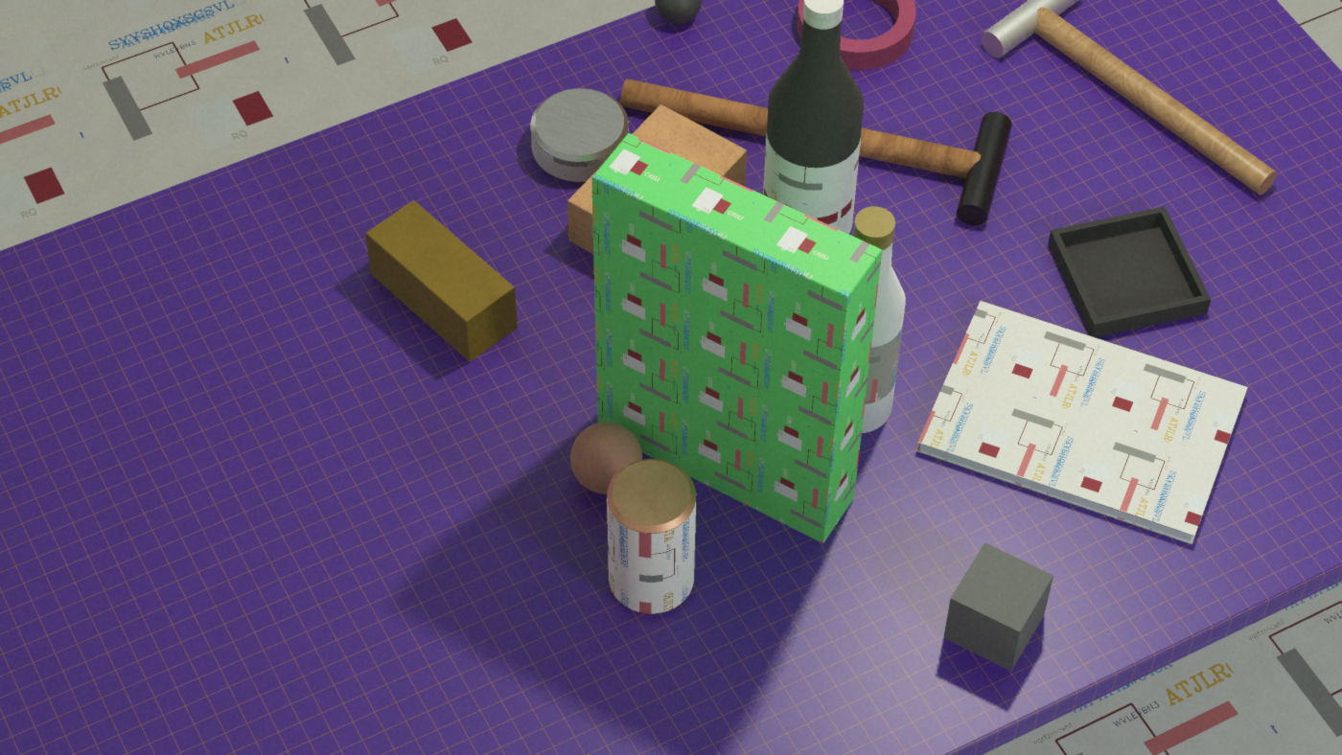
Which object, the can at (651, 536) or pixel (304, 126), has more distance to the camera? Answer in a sentence.
Checking the can at (651, 536) against pixel (304, 126), the farther from the camera turns out to be pixel (304, 126).
What's the z-distance of the box at (442, 280) from the camera (m)? Answer in a sentence.
The box at (442, 280) has a depth from the camera of 2.16 metres.
Checking: how far is the cube at (998, 606) from my camera right now (m)? Answer in a sentence.
The picture puts the cube at (998, 606) at a depth of 1.97 metres.
Estimate the camera's range to pixel (1216, 350). Answer in m. Tell me briefly.
The camera sees pixel (1216, 350) at a depth of 2.19 metres.
